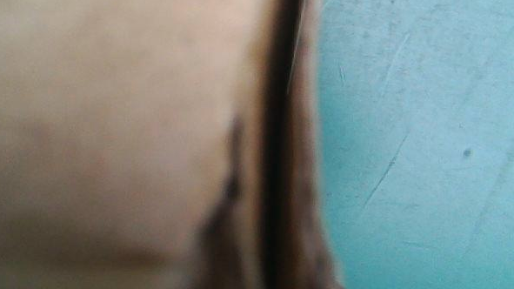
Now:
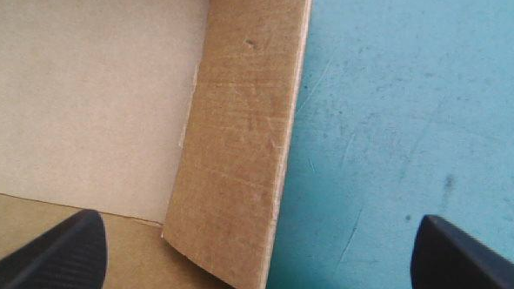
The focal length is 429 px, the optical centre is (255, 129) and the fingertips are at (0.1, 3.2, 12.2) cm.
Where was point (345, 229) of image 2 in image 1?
[379, 163]
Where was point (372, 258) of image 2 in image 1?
[411, 201]
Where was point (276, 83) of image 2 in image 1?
out of view
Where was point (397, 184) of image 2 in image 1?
[458, 107]
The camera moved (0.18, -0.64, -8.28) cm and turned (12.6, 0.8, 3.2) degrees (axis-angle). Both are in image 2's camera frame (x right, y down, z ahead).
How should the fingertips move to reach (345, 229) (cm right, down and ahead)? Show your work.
Match in image 1: (379, 163)
Lens distortion: small
With the camera's turn undone = (379, 163) rotated by (-12.6, -0.8, -3.2) degrees = (382, 254)
Disparity in x = 382 - 345 = 37 px
Pixels from centre = 382 - 255 = 127 px
Depth = (focal length * move right - pixels from centre * move ahead) / disparity = (429 * 0.18 - 127 * (-8.28)) / 37 = (77.22 - (-1051.56)) / 37 = 1128.78 / 37 = 30.5 cm
Right of the camera = (x - centre x) * depth / focal length = (345 - 255) * 30.5 / 429 = 6.4 cm
Down from the camera = (y - centre y) * depth / focal length = (229 - 129) * 30.5 / 429 = 7.1 cm
Offset = (right, down, depth) - fingertips = (6.4, 7.1, 30.5) - (0.1, 3.2, 12.2) = (6.3, 3.9, 18.3) cm
Would the fingertips close on that exact spot? no
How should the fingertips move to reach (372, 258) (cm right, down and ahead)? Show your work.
Match in image 1: (411, 201)
Lens distortion: small
With the camera's turn undone = (411, 201) rotated by (-12.6, -0.8, -3.2) degrees = (420, 293)
Disparity in x = 420 - 372 = 48 px
Pixels from centre = 420 - 255 = 165 px
Depth = (focal length * move right - pixels from centre * move ahead) / disparity = (429 * 0.18 - 165 * (-8.28)) / 48 = (77.22 - (-1366.2)) / 48 = 1443.42 / 48 = 30.1 cm
Right of the camera = (x - centre x) * depth / focal length = (372 - 255) * 30.1 / 429 = 8.2 cm
Down from the camera = (y - centre y) * depth / focal length = (258 - 129) * 30.1 / 429 = 9.1 cm
Offset = (right, down, depth) - fingertips = (8.2, 9.1, 30.1) - (0.1, 3.2, 12.2) = (8.1, 5.9, 17.9) cm
Would the fingertips close on that exact spot? no
